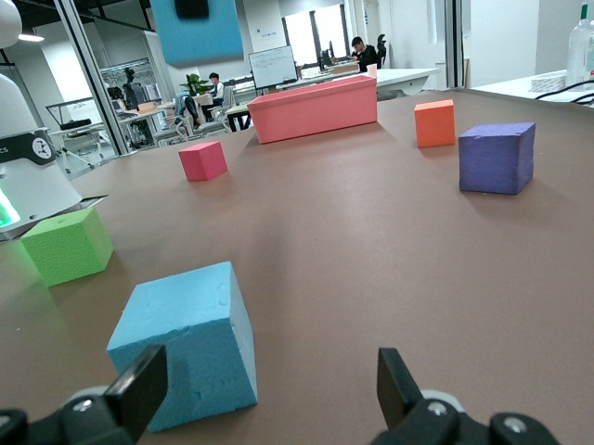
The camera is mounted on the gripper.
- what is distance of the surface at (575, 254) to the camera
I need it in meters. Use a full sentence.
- Looking through the camera, the surface at (575, 254) is about 0.258 m away.
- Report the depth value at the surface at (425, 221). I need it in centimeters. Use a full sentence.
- From where the picture was taken, the surface at (425, 221) is about 35.2 cm away.
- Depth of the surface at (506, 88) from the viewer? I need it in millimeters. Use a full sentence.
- In camera coordinates, the surface at (506, 88) has a depth of 976 mm.
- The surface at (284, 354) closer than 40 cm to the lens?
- Yes.
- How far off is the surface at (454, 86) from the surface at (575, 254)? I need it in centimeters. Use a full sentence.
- A string stretched from the surface at (575, 254) to the surface at (454, 86) would measure 106.4 cm.
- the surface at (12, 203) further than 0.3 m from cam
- Yes.
